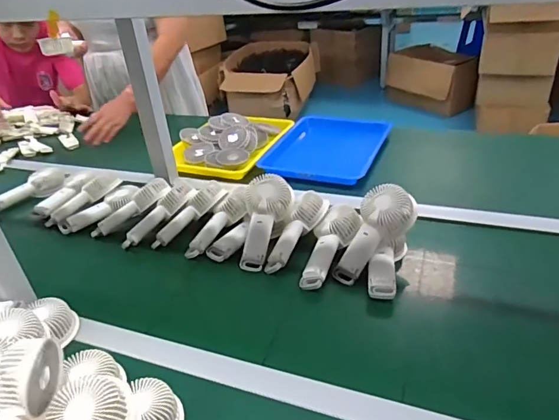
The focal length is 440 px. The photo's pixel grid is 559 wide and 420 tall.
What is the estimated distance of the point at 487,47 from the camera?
7.169ft

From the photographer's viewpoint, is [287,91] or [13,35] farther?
[287,91]

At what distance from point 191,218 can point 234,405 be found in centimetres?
39.3

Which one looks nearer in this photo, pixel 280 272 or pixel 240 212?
pixel 280 272

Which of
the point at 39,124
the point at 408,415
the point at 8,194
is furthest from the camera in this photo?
the point at 39,124

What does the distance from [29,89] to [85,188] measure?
1.049 m

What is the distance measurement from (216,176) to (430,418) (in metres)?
0.681

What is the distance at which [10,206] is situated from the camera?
0.989 meters

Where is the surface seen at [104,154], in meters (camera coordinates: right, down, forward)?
(-0.522, -0.164, 1.300)

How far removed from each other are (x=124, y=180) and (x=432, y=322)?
68.3 centimetres

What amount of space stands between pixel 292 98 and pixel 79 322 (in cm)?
225.4

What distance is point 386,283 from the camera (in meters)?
0.658

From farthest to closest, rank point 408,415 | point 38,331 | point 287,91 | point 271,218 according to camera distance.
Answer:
1. point 287,91
2. point 271,218
3. point 38,331
4. point 408,415

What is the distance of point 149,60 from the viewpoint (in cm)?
86.4

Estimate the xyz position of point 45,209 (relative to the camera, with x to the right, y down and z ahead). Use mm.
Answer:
(-497, -2, 921)

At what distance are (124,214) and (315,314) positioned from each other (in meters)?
0.436

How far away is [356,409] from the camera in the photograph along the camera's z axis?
502 mm

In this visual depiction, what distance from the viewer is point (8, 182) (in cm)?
111.6

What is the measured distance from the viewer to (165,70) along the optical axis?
51.44 inches

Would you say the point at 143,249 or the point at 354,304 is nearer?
the point at 354,304

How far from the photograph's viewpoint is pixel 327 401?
51.1 centimetres

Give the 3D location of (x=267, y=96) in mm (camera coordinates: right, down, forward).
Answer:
(-74, -693, 2725)

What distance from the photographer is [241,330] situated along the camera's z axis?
698 millimetres
